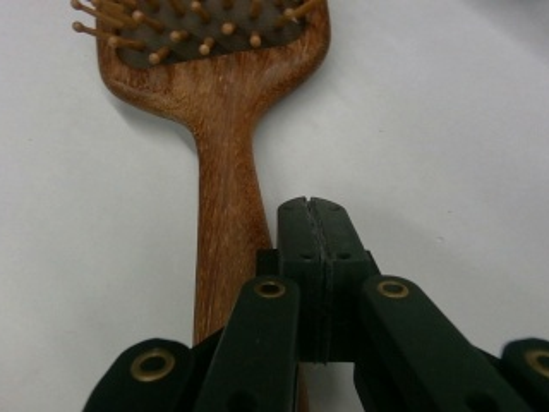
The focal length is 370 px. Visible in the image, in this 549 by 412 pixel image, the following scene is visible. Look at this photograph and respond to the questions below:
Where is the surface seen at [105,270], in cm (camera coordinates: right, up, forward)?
(-5.5, -2.1, 12.2)

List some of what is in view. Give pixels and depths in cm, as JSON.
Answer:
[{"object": "hairbrush", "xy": [225, 129], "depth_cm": 10.8}]

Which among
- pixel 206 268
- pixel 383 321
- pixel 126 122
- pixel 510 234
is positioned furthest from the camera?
pixel 126 122

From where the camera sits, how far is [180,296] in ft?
0.389

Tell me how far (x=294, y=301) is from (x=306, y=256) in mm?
13

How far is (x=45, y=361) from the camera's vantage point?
4.55 inches

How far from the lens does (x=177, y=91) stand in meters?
0.116

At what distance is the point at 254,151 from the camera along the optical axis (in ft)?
0.425

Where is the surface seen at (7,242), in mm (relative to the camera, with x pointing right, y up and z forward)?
(-92, -13, 127)

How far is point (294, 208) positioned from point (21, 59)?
13.3cm

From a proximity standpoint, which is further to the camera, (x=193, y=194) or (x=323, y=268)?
(x=193, y=194)

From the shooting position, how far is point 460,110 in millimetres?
130

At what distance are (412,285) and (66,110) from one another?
136mm

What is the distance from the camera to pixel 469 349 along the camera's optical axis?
5.4 cm

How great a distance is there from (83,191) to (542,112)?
16.2 cm

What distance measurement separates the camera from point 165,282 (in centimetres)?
12.0

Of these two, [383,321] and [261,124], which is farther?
[261,124]

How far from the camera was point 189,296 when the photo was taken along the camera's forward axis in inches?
4.67
